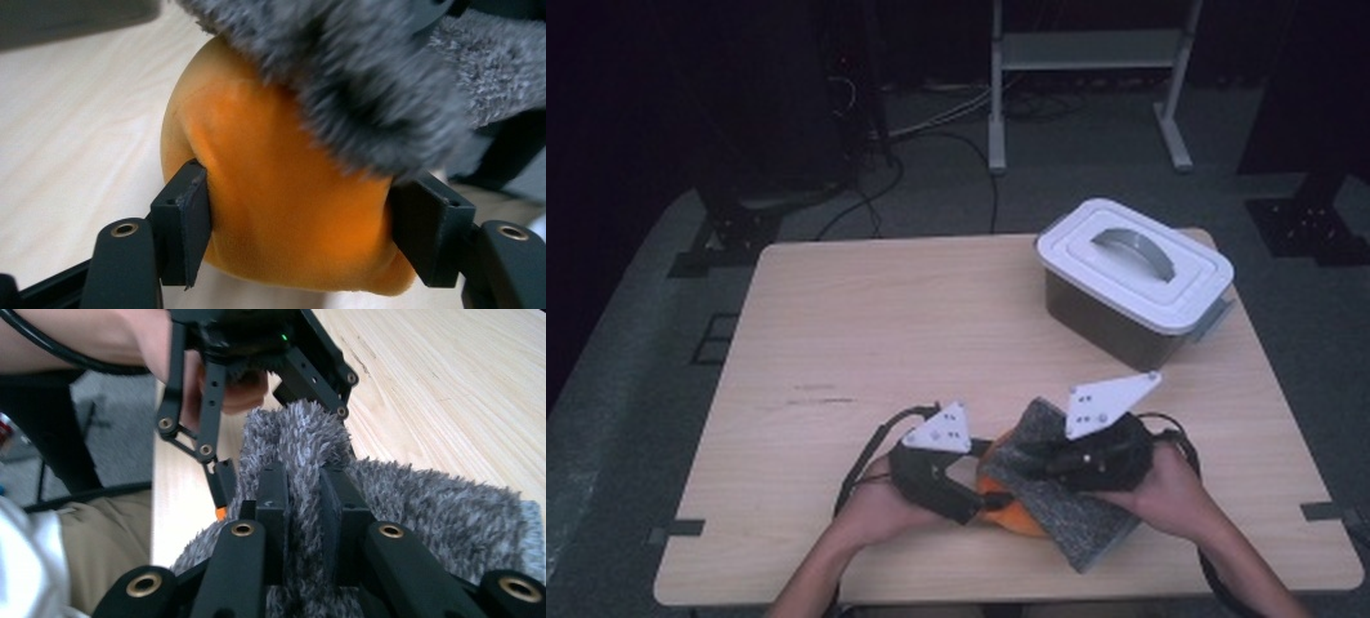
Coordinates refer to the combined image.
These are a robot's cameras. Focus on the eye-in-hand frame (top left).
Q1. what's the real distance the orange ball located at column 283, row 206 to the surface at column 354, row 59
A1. about 0.044 m

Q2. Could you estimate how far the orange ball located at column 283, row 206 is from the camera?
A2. about 0.081 m

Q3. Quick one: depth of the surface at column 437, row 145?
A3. about 0.061 m

